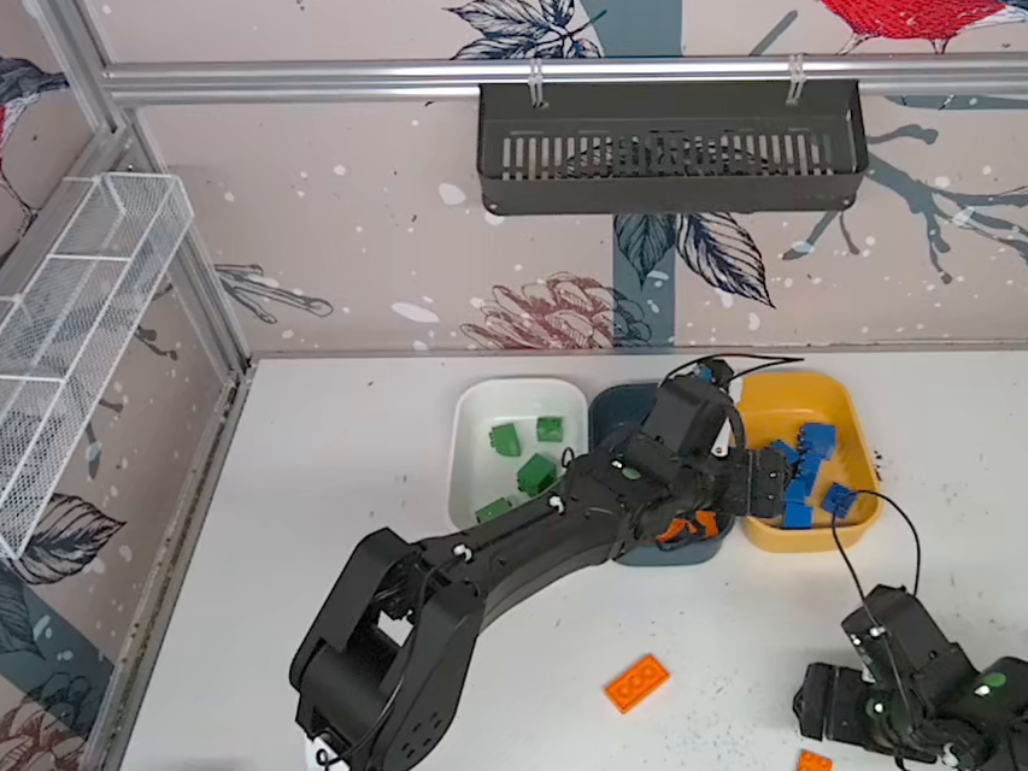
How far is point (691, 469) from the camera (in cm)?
78.7
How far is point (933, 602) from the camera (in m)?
0.98
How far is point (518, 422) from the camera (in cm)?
112.4
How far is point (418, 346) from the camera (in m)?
1.27
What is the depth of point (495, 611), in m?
0.57
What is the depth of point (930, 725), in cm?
65.0
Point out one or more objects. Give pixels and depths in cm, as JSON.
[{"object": "orange lego brick tilted", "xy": [645, 677], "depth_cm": 92.0}]
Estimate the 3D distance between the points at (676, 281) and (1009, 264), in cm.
44.5
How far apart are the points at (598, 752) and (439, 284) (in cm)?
64.9
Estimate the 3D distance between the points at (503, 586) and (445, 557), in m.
0.04
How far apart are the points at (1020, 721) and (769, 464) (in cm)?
32.1
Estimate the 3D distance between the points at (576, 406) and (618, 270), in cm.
21.3
